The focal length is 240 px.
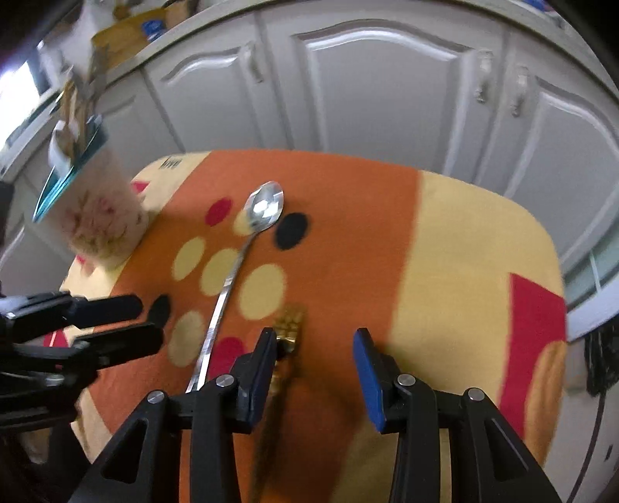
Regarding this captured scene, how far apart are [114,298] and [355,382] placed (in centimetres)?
16.3

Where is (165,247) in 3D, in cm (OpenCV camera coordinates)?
(-14.0, -2.7, 19.7)

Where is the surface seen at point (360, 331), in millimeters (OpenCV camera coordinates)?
(24, 28, 115)

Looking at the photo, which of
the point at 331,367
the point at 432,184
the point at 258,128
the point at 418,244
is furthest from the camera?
the point at 258,128

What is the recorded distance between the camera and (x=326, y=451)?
10.3 centimetres

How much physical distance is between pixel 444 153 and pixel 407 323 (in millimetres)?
438

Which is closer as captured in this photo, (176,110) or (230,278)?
(230,278)

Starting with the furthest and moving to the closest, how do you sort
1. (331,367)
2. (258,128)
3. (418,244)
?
1. (258,128)
2. (418,244)
3. (331,367)

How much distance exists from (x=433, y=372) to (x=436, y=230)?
10.3cm

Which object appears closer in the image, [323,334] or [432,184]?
[323,334]

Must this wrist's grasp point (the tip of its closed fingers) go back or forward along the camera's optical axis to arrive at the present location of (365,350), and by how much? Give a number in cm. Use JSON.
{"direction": "back", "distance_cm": 3.0}

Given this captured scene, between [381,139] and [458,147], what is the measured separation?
0.17 meters

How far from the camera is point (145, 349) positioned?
10.1cm

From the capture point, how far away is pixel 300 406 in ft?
0.39

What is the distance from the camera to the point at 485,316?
123 mm

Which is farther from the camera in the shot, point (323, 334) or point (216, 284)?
point (216, 284)

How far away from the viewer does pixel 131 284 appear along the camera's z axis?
0.601 ft

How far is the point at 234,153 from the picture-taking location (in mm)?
258

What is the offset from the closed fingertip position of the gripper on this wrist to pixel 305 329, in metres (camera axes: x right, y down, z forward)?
(-0.005, -0.004, 0.011)

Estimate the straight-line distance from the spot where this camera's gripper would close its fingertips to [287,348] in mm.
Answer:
16

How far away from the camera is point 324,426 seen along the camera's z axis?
111 millimetres

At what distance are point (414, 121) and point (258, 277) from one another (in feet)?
1.41

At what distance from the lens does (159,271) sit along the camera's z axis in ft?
0.60

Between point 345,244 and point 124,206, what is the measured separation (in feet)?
0.72

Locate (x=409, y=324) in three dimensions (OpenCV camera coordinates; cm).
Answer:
(5.8, 2.9, 13.2)

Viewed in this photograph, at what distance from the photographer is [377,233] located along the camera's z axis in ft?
0.55

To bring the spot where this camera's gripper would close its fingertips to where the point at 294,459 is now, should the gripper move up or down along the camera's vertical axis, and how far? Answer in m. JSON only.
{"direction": "down", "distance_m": 0.065}
